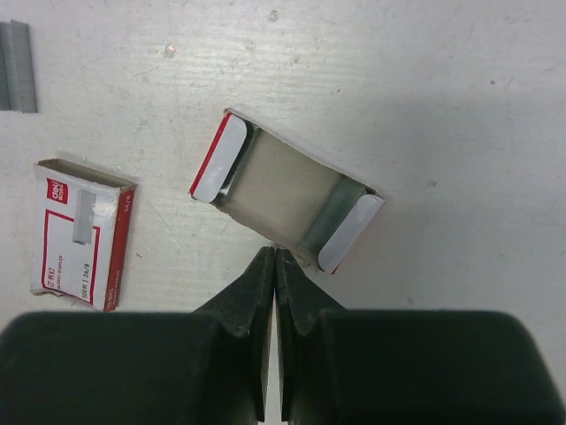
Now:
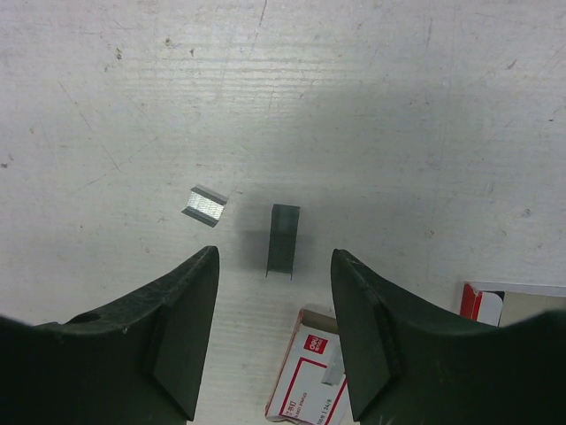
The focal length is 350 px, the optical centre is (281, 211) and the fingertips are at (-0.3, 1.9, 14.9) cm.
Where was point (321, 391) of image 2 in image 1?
[76, 253]
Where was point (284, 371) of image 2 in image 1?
[35, 229]
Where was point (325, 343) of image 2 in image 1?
[67, 190]
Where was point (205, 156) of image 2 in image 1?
out of view
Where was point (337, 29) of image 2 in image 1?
out of view
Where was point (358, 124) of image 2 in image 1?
out of view
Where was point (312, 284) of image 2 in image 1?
[62, 127]
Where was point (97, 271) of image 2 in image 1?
out of view
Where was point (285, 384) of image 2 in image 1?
[39, 246]
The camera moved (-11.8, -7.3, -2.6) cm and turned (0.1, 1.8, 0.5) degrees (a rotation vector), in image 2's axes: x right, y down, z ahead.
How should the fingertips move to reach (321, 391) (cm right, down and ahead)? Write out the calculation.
In image 1: (76, 253)
Lens distortion: small
Corrected for the turn = (76, 253) rotated by (-0.1, -1.8, -0.5) degrees = (61, 256)
Shift in x = 61 - 321 = -260 px
Pixels from centre = 61 - 281 = -220 px
Depth = (focal length * move right - pixels from centre * move ahead) / shift = (350 * (-11.8) - (-220) * (-2.6)) / (-260) = (-4130 - 572) / (-260) = -4702 / (-260) = 18.1 cm
Right of the camera = (x - centre x) * depth / focal length = (321 - 281) * 18.1 / 350 = 2.1 cm
Down from the camera = (y - centre y) * depth / focal length = (391 - 211) * 18.1 / 350 = 9.3 cm
From the fingertips = (right, down, depth) - fingertips = (2.1, 9.3, 18.1) - (-0.3, 1.9, 14.9) = (2.4, 7.4, 3.2) cm
Would the fingertips close on that exact spot? no
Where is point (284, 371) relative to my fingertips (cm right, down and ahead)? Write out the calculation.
In image 1: (35, 229)
Lens distortion: small
Corrected for the turn = (35, 229) rotated by (-0.1, -1.8, -0.5) degrees = (18, 232)
Shift in x = 18 - 284 = -266 px
Pixels from centre = 18 - 281 = -263 px
Depth = (focal length * move right - pixels from centre * move ahead) / shift = (350 * (-11.8) - (-263) * (-2.6)) / (-266) = (-4130 - 683.8) / (-266) = -4813.8 / (-266) = 18.1 cm
Right of the camera = (x - centre x) * depth / focal length = (284 - 281) * 18.1 / 350 = 0.2 cm
Down from the camera = (y - centre y) * depth / focal length = (371 - 211) * 18.1 / 350 = 8.3 cm
From the fingertips = (right, down, depth) - fingertips = (0.2, 8.3, 18.1) - (-0.3, 1.9, 14.9) = (0.5, 6.4, 3.2) cm
Would the fingertips close on that exact spot? no
